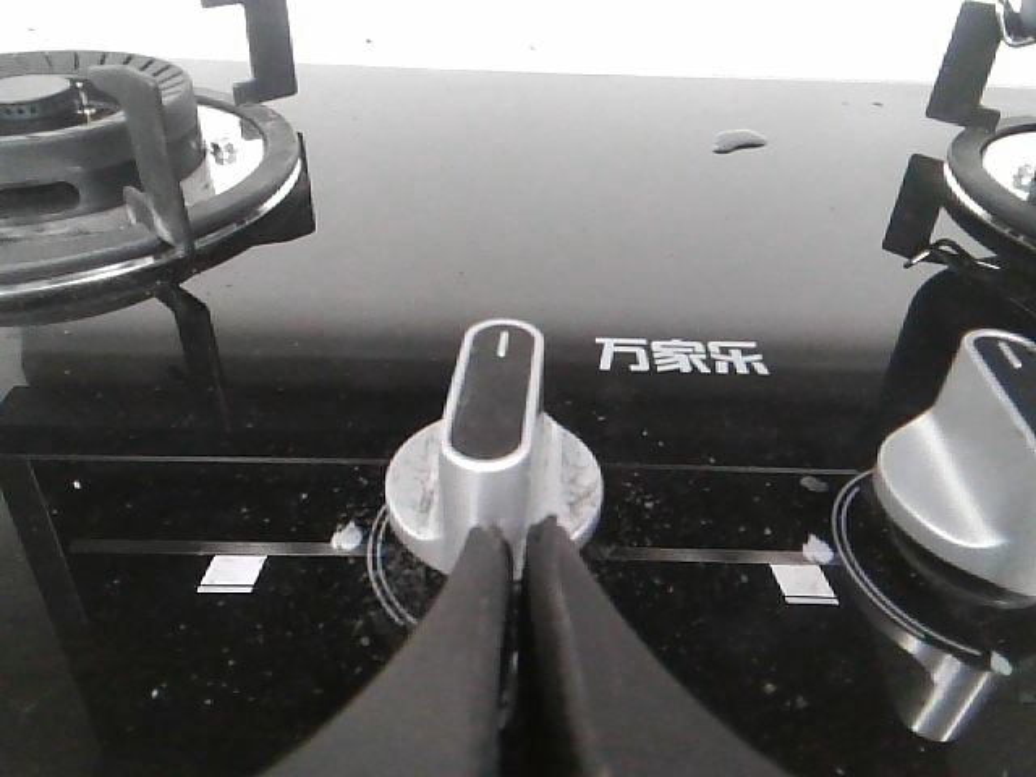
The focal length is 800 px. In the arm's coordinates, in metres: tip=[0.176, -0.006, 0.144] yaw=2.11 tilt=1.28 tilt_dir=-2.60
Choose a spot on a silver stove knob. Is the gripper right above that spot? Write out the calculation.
Silver stove knob: pixel (494, 454)
Where the gripper would land: (512, 719)
Offset right in the picture: about -0.003 m
Offset up in the picture: about 0.022 m
Picture right, in the arm's axes = (cos(yaw), sin(yaw)) = (cos(2.11), sin(2.11)) = (-0.513, 0.858)
Picture up, in the arm's axes = (-sin(yaw), cos(yaw)) = (-0.858, -0.513)
Move = offset right * picture right + offset up * picture up = -0.003 * (-0.513, 0.858) + 0.022 * (-0.858, -0.513) = (-0.017, -0.014) m
Goal = tip + move = (0.176, -0.006) + (-0.017, -0.014) = (0.159, -0.020) m
Length of the move = sqrt((-0.017)^2 + (-0.014)^2) = 0.022 m
Lined up (within 0.02 m)? 0.022 >= 0.02, so no
